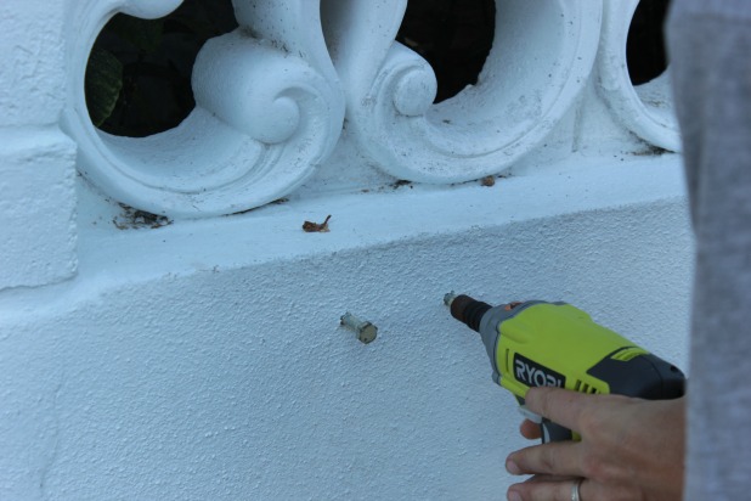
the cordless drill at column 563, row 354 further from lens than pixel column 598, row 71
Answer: Nope.
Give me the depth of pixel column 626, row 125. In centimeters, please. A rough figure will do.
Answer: About 145 cm from the camera.
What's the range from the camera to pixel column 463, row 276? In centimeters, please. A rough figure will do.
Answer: Estimated at 132 cm.
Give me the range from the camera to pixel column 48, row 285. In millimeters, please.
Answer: Its depth is about 1124 mm.
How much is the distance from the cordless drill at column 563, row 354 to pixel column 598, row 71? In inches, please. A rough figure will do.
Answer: Looks like 14 in.
